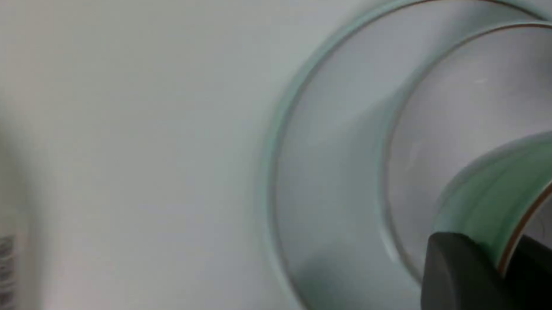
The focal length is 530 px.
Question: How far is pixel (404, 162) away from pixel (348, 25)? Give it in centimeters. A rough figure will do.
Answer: 7 cm.

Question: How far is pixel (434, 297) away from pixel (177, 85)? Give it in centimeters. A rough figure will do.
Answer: 17 cm.

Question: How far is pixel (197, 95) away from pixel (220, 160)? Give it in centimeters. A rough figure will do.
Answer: 3 cm.

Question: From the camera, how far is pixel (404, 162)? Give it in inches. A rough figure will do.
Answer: 10 in.

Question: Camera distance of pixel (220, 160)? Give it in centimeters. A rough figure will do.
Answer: 25 cm.

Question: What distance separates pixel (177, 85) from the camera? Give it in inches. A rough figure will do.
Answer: 10 in.

